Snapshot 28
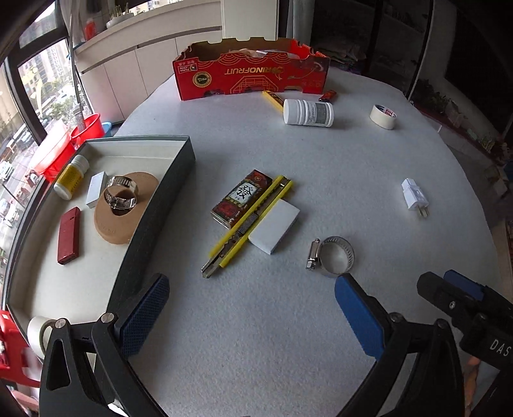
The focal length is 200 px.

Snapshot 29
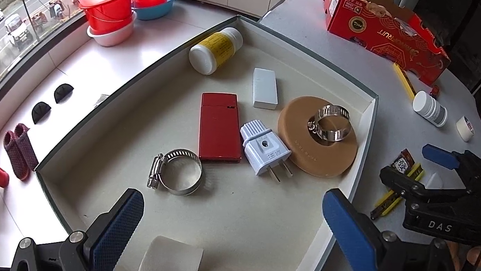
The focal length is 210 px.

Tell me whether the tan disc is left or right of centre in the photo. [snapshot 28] Left
